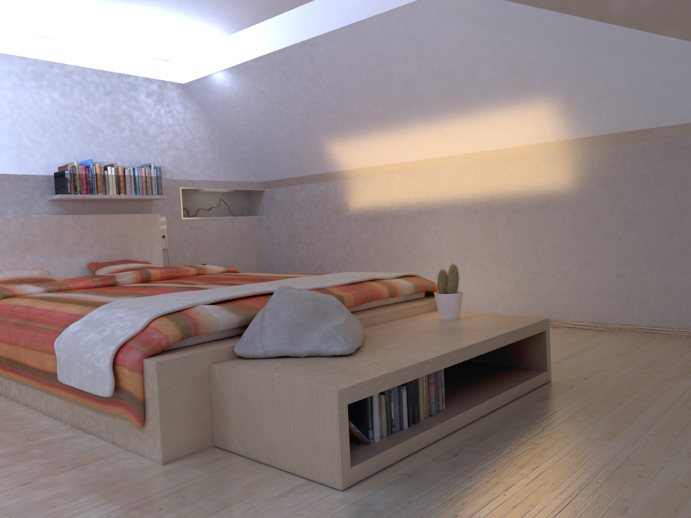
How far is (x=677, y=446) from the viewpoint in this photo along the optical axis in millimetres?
1996

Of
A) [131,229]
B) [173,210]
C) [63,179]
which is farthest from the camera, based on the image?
[173,210]

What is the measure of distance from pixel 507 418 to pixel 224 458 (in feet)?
3.61

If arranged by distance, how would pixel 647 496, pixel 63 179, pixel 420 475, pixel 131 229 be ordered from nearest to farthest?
pixel 647 496, pixel 420 475, pixel 63 179, pixel 131 229

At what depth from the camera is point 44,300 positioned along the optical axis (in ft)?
9.94

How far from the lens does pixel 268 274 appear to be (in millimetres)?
4098

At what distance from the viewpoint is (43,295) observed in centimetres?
336

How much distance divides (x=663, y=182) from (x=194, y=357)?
3.12 meters

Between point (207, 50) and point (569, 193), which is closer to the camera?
point (569, 193)

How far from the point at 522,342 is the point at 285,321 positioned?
127 cm

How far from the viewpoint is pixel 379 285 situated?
10.3ft

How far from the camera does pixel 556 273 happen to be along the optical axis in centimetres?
426

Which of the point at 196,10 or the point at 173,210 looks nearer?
the point at 196,10

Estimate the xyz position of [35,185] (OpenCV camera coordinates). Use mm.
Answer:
(-2394, -570, 4620)

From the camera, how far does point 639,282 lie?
3897 mm

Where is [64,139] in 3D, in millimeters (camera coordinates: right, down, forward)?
(-2247, -952, 4784)

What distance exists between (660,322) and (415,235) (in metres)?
1.98

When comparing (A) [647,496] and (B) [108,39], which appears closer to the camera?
(A) [647,496]

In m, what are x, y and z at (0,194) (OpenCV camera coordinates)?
(-2.56, -0.48, 4.44)

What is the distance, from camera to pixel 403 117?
15.2ft

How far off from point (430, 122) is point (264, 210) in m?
2.41

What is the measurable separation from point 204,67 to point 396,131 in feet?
6.07

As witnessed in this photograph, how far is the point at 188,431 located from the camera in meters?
2.13
